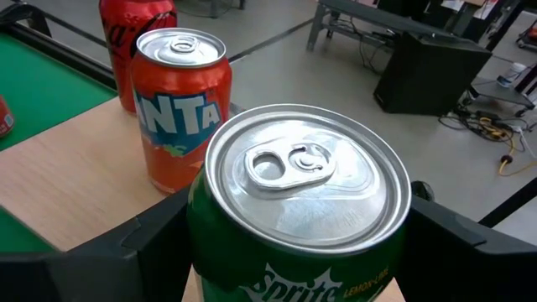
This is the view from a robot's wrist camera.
end effector tip to the green Sprite can @ (x=299, y=197) distance (millimetres)	40
end effector tip to the red can @ (x=181, y=70) distance (millimetres)	99
